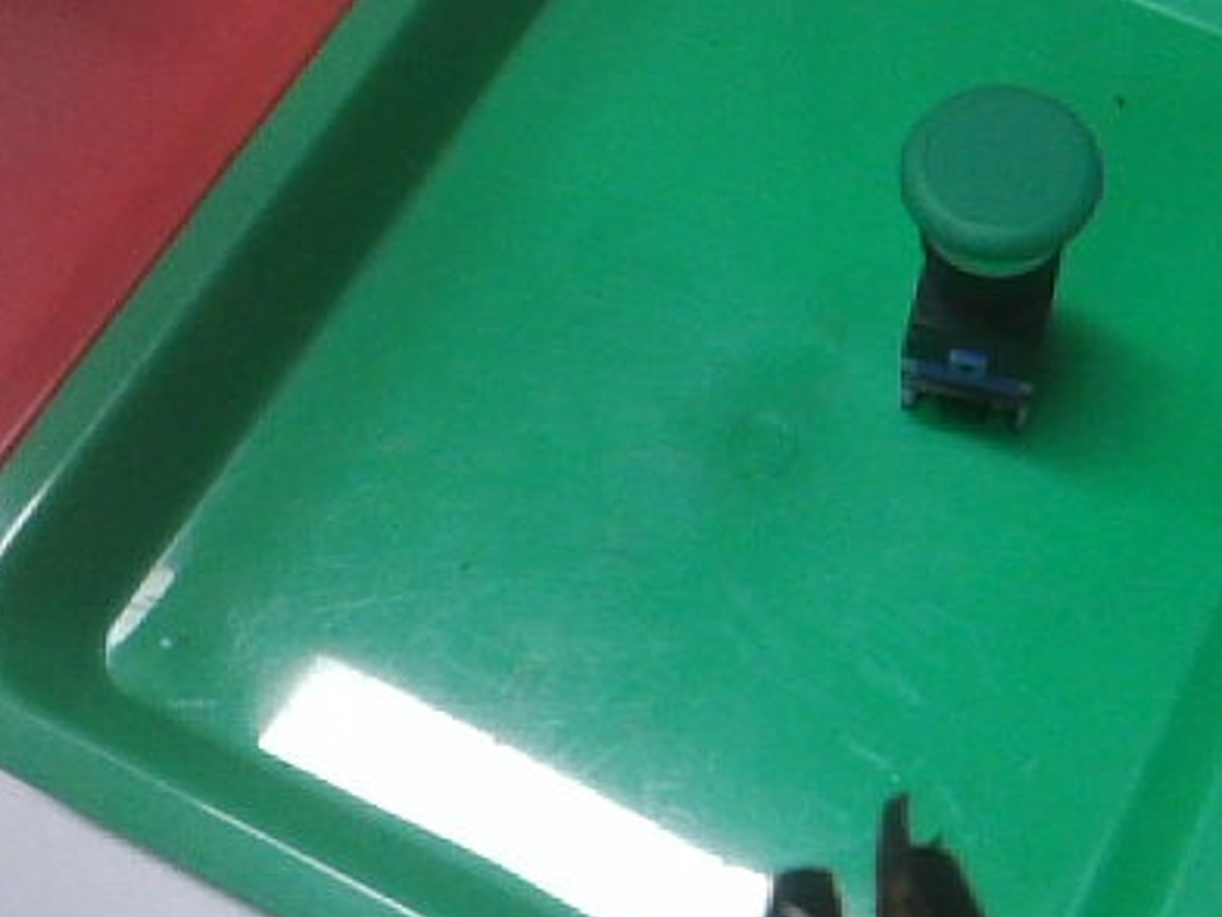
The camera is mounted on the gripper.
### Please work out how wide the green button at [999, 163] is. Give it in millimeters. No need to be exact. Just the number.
38

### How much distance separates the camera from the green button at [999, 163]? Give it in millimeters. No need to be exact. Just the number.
291

